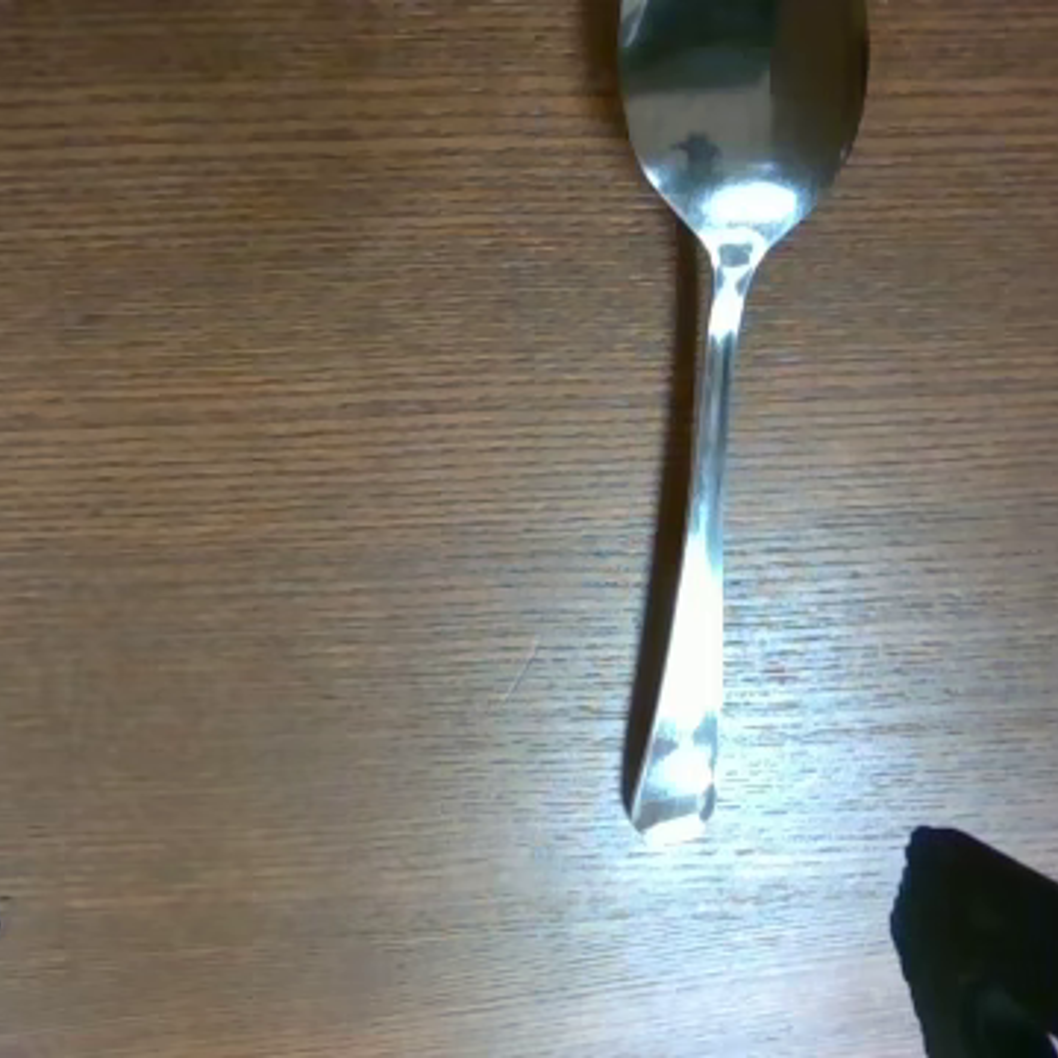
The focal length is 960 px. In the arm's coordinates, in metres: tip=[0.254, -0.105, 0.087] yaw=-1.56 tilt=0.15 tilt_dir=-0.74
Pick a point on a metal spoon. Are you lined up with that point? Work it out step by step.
Metal spoon: pixel (739, 69)
Spot straight below the gripper: (383, 547)
Gap right in the image ~ 0.058 m
Gap up in the image ~ 0.085 m
Image right, in the arm's axes = (cos(yaw), sin(yaw)) = (cos(-1.56), sin(-1.56)) = (0.011, -1.000)
Image up, in the arm's axes = (-sin(yaw), cos(yaw)) = (1.000, 0.011)
Move = gap right * image right + gap up * image up = 0.058 * (0.011, -1.000) + 0.085 * (1.000, 0.011) = (0.086, -0.057) m
Goal = tip + move = (0.254, -0.105) + (0.086, -0.057) = (0.340, -0.162) m
Length of the move = sqrt(0.086**2 + (-0.057)**2) = 0.103 m
Lined up (within 0.02 m)? 0.103 >= 0.02, so no
